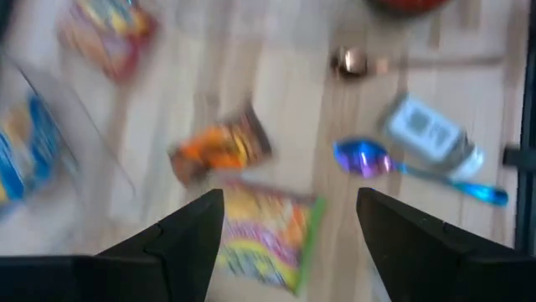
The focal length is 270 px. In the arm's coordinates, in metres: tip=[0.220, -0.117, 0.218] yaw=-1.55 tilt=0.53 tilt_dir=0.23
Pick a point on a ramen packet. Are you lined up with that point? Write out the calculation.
Ramen packet: pixel (272, 216)
Spot straight below the gripper: (301, 200)
Error right in the image ~ -0.033 m
Error up in the image ~ -0.018 m
Image right, in the arm's axes = (cos(yaw), sin(yaw)) = (cos(-1.55), sin(-1.55)) = (0.021, -1.000)
Image up, in the arm's axes = (-sin(yaw), cos(yaw)) = (1.000, 0.021)
Move = error right * image right + error up * image up = -0.033 * (0.021, -1.000) + (-0.018) * (1.000, 0.021) = (-0.019, 0.033) m
Goal = tip + move = (0.220, -0.117) + (-0.019, 0.033) = (0.201, -0.084) m
Length of the move = sqrt((-0.019)**2 + 0.033**2) = 0.038 m
Lined up (within 0.02 m)? 0.038 >= 0.02, so no
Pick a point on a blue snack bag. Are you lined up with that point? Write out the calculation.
Blue snack bag: pixel (30, 137)
Spot straight below the gripper: (301, 200)
Error right in the image ~ -0.337 m
Error up in the image ~ 0.079 m
Image right, in the arm's axes = (cos(yaw), sin(yaw)) = (cos(-1.55), sin(-1.55)) = (0.021, -1.000)
Image up, in the arm's axes = (-sin(yaw), cos(yaw)) = (1.000, 0.021)
Move = error right * image right + error up * image up = -0.337 * (0.021, -1.000) + 0.079 * (1.000, 0.021) = (0.072, 0.339) m
Goal = tip + move = (0.220, -0.117) + (0.072, 0.339) = (0.292, 0.222) m
Length of the move = sqrt(0.072**2 + 0.339**2) = 0.347 m
Lined up (within 0.02 m)? 0.347 >= 0.02, so no
